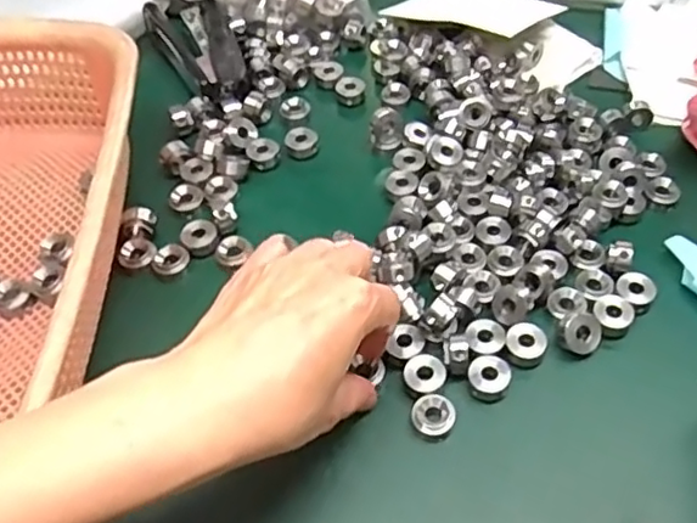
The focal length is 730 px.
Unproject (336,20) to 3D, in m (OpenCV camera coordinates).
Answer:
(-0.009, -0.175, 0.519)

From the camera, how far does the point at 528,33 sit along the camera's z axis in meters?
0.479

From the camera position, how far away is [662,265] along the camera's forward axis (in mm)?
380

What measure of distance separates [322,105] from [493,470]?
27.6cm

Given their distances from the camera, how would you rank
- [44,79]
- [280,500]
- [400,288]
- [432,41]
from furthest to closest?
[432,41] → [44,79] → [400,288] → [280,500]

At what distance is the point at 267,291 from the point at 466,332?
0.114 metres

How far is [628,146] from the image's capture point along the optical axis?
42.4cm

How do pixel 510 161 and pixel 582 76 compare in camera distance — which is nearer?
pixel 510 161

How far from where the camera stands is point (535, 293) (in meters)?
0.362

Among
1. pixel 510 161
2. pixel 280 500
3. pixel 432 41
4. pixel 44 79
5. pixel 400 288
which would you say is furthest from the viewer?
pixel 432 41

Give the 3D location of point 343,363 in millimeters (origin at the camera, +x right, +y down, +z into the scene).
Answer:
(-2, 38, 278)

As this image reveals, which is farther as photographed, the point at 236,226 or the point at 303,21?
the point at 303,21

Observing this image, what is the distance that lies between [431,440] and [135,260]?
0.188 metres

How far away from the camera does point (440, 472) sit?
1.068 feet

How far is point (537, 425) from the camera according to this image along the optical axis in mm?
336

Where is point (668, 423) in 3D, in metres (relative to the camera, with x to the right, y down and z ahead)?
(0.146, 0.074, 0.327)

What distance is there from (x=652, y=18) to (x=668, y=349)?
26.5 centimetres

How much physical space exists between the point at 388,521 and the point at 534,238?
162 millimetres

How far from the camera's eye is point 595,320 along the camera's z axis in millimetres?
348

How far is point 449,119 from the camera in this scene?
0.436 meters

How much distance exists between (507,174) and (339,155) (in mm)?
113

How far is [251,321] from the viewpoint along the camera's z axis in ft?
0.895
